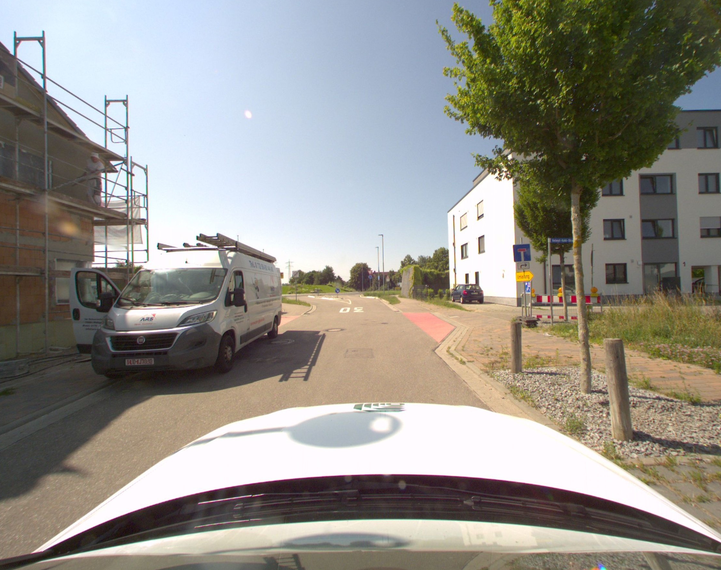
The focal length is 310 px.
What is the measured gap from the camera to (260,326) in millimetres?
8184

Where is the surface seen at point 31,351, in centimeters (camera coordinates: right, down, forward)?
(-893, 180, 896)

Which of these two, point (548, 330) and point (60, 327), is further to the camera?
point (60, 327)

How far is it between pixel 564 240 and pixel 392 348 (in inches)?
280

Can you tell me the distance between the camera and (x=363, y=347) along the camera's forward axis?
7.77 m

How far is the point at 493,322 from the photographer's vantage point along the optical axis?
12038 millimetres

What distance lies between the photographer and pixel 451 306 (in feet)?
66.7

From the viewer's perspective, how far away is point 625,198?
19.4 meters

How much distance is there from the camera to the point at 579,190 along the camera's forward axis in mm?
4141

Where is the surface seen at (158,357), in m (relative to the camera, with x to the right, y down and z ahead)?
(-3.12, 1.11, 5.02)

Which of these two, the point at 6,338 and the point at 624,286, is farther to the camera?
the point at 624,286

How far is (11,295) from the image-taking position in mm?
8574

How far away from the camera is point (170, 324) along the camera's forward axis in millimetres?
5268

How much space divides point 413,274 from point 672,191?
22.3 meters

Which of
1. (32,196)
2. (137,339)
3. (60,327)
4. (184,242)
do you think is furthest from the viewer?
(60,327)

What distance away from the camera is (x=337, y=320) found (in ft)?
47.1

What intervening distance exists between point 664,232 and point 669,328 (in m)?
20.5

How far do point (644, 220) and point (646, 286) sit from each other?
13.9 feet

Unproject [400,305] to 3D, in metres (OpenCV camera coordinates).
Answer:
(3.22, 1.56, 24.62)

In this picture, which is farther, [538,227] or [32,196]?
[538,227]

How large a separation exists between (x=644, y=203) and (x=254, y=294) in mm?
24599

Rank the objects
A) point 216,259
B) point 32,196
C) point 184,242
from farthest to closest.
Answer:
point 32,196 > point 184,242 > point 216,259

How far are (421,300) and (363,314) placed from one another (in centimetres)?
1347
